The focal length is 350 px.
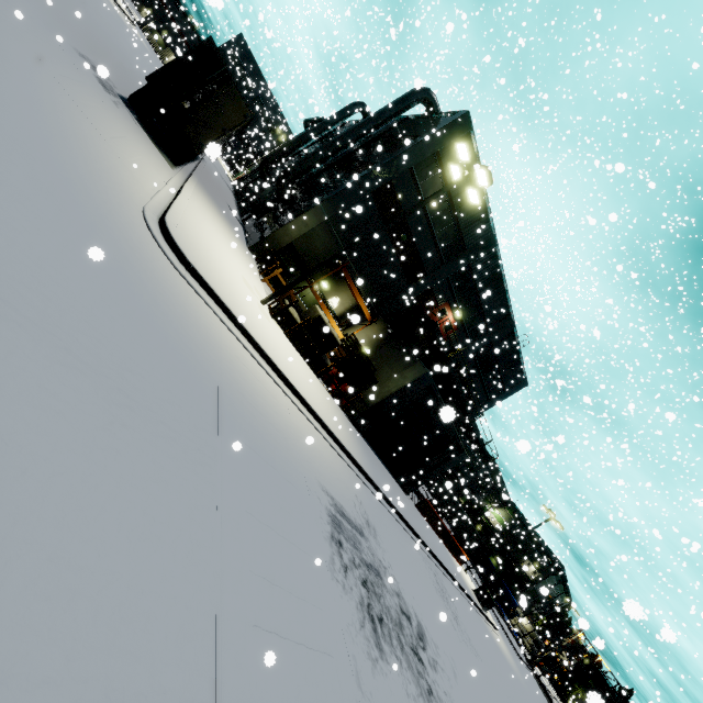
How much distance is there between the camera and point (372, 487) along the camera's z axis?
48.5 ft

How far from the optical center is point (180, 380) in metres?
5.24

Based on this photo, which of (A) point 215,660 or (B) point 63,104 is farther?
(B) point 63,104

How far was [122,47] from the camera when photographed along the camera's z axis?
21953 millimetres

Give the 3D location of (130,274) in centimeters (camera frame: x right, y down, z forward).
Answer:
(-359, -126, 570)

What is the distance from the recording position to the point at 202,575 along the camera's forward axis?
3484 millimetres

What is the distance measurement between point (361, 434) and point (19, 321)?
17.6 m

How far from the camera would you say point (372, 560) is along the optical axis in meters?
9.09

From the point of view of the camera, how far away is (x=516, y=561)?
233ft

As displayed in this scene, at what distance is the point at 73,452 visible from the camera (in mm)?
2938

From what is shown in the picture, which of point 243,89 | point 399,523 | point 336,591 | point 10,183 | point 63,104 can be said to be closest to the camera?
point 10,183

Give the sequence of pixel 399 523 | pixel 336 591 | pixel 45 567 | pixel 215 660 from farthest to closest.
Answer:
pixel 399 523, pixel 336 591, pixel 215 660, pixel 45 567

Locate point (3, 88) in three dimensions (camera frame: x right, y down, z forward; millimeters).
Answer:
(-5312, -4020, 5371)

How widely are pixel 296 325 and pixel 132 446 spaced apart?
1141cm

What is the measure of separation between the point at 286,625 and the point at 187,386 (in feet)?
11.3

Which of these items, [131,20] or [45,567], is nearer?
[45,567]

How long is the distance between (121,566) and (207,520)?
1288 mm

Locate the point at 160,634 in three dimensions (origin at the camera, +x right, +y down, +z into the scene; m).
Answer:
(-1.48, 2.20, 2.73)

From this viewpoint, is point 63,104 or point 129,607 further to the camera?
point 63,104

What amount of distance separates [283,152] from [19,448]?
38364 mm

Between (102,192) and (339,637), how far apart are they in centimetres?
862

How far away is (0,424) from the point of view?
2.53m

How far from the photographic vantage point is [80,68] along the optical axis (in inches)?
398
